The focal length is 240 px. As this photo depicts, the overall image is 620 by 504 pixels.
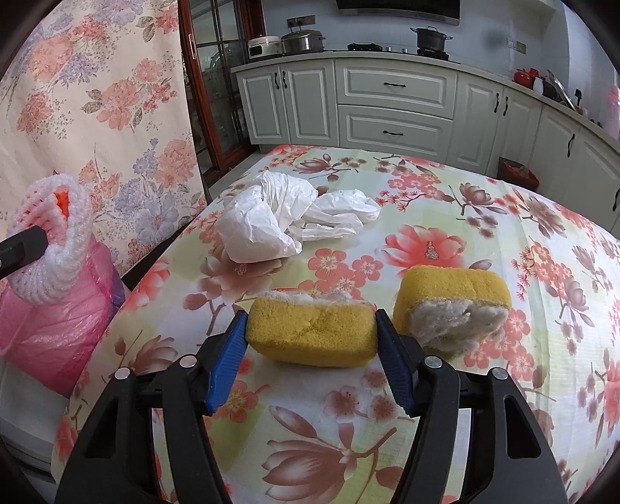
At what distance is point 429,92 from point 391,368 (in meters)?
1.487

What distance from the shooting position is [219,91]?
1.506 m

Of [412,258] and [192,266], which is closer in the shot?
[412,258]

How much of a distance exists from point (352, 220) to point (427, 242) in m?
0.072

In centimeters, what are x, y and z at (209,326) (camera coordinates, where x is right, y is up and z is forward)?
(-7.7, -5.3, 16.4)

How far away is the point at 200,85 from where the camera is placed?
4.058ft

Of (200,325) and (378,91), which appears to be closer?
(200,325)

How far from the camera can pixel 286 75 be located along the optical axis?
1.241 m

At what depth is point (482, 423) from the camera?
49 millimetres

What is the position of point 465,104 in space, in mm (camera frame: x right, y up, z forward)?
(875, 867, 942)

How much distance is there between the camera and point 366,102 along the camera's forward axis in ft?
3.989

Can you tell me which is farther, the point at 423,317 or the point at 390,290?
the point at 390,290

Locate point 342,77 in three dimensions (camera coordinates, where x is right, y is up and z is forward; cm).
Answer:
(18.7, 108.2, 114.6)

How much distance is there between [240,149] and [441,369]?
2.082 metres

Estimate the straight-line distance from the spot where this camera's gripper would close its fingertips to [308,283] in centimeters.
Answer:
5.5

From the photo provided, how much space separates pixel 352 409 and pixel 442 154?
1560 mm

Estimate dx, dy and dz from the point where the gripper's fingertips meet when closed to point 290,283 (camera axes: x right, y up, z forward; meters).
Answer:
(-0.018, 0.015, 0.054)

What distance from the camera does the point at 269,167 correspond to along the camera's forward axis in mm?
321

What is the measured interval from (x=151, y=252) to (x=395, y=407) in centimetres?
57.9

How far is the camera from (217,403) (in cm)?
6.6

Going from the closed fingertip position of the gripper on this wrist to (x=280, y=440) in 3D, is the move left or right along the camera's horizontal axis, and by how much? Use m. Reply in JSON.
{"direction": "left", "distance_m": 0.019}

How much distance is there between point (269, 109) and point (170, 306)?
172.4cm

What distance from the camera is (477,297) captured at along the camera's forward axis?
9.5cm

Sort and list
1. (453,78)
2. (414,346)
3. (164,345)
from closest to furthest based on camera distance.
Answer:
(414,346)
(164,345)
(453,78)

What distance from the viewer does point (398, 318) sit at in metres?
0.124

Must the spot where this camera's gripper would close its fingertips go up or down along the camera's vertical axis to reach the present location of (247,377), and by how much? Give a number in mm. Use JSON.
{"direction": "down", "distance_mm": 41}

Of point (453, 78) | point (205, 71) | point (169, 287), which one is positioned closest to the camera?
point (169, 287)
